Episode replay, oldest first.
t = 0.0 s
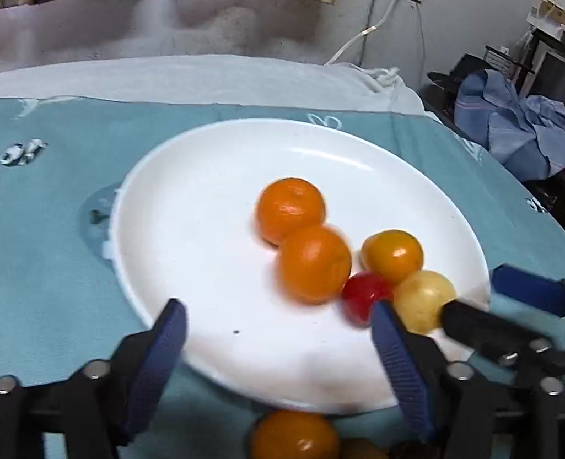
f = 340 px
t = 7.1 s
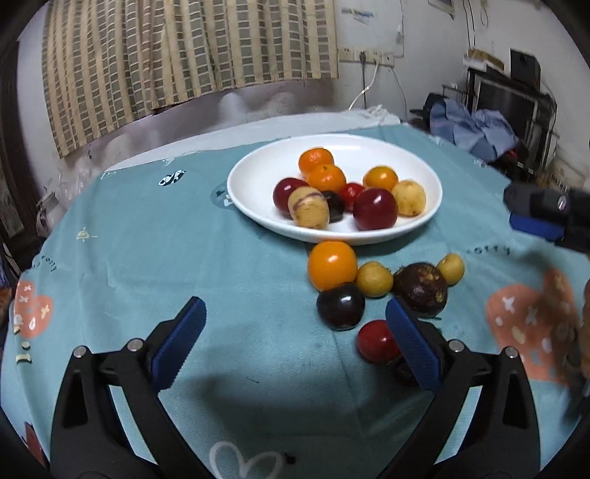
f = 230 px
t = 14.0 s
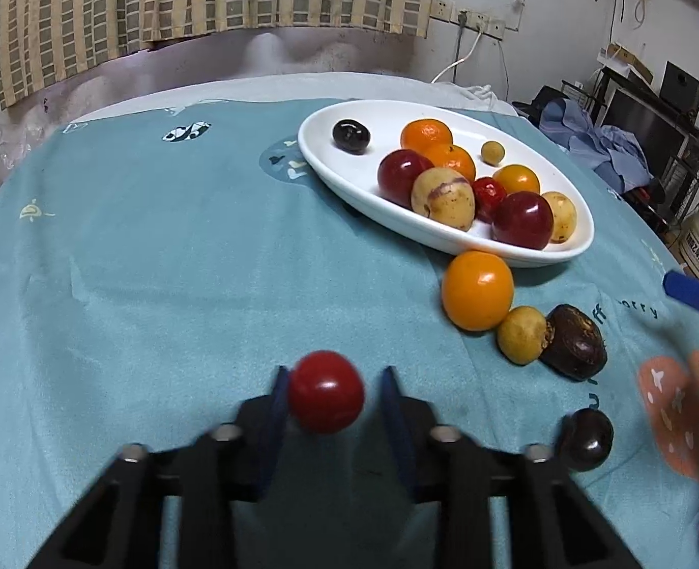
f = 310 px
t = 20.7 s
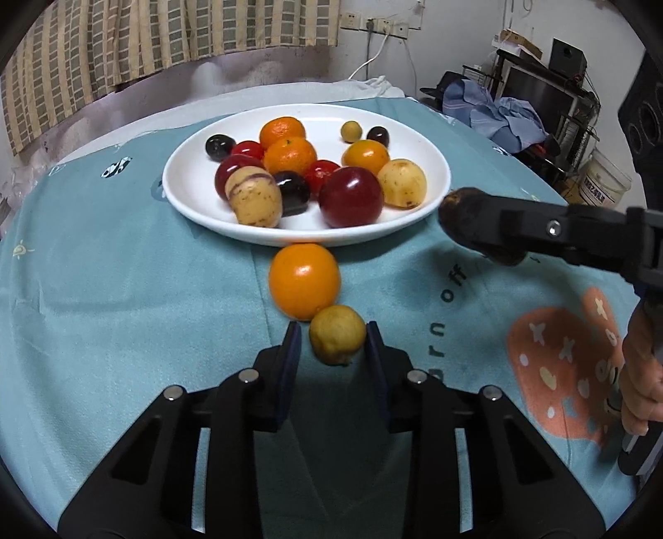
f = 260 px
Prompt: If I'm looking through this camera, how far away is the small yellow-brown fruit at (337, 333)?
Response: 10.3 centimeters.

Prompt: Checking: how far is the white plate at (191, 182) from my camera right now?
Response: 18.8 centimeters.

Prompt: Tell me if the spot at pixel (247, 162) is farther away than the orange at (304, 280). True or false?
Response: True.

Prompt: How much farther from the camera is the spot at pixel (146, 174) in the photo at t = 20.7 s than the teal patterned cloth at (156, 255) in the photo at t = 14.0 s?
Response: 5.9 centimeters.

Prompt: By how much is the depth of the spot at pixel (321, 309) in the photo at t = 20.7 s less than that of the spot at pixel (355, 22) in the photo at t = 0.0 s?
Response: 83.0 centimeters.

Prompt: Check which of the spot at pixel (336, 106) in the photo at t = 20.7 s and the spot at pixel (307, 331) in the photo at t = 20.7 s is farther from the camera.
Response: The spot at pixel (336, 106) in the photo at t = 20.7 s.

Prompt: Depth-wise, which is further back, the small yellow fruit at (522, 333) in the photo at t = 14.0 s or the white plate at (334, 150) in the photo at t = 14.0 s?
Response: The white plate.

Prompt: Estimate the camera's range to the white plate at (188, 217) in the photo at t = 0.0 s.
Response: 22.7 centimeters.

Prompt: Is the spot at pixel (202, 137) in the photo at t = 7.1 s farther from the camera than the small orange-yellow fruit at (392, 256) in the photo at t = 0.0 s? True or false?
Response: True.

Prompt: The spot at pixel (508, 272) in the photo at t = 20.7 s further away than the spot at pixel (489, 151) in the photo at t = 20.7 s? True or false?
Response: False.

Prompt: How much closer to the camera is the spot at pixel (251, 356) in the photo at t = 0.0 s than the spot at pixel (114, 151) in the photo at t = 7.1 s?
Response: 65.2 centimeters.

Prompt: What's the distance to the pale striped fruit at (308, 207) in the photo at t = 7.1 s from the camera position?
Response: 17.6 centimeters.

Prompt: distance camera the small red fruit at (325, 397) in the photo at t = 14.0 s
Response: 10.1 centimeters.

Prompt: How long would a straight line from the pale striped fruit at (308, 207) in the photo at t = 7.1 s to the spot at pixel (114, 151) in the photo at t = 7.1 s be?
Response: 118.9 centimeters.

